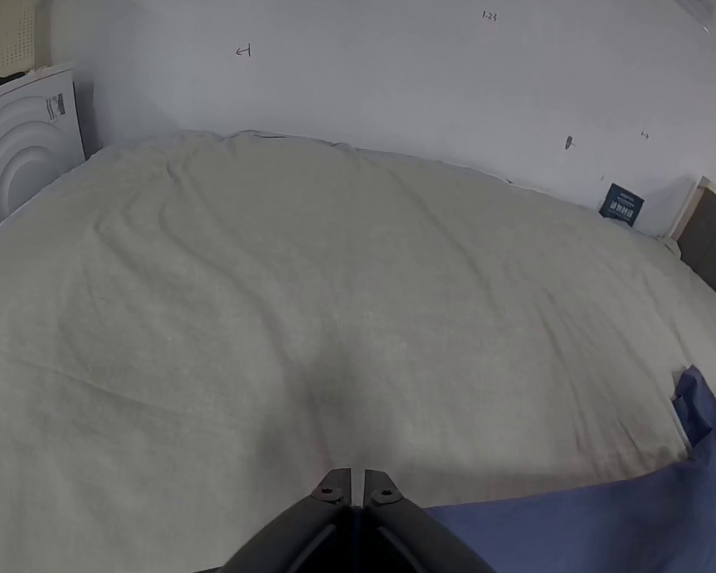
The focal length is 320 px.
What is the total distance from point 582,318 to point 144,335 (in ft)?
1.694

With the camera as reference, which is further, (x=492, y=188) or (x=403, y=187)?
(x=492, y=188)

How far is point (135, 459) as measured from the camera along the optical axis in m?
0.167

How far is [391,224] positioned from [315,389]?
29.7 centimetres

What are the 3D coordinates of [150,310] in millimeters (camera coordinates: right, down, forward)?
(-204, 17, 270)

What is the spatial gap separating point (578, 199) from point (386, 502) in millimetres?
1155

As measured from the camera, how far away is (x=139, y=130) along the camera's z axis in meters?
0.872

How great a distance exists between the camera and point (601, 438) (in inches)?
8.82

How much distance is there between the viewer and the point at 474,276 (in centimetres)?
39.1

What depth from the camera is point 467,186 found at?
686mm

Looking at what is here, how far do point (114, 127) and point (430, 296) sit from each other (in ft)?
4.117

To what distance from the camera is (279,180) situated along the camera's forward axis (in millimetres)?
545

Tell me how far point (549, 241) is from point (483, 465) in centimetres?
49.1

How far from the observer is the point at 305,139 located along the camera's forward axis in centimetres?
80.0

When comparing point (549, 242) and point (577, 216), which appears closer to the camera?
point (549, 242)

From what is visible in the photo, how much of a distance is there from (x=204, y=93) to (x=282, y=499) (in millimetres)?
1071

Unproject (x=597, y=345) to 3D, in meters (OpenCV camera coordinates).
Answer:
(0.307, 0.065, 0.327)

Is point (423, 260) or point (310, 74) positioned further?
point (310, 74)

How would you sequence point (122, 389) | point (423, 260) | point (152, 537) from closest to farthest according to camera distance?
point (152, 537), point (122, 389), point (423, 260)

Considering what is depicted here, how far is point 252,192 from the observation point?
19.54 inches

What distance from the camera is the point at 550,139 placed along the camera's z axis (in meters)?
0.795

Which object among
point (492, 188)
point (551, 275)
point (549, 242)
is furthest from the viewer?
point (492, 188)

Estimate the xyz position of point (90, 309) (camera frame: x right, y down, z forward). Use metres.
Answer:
(-0.285, 0.013, 0.261)
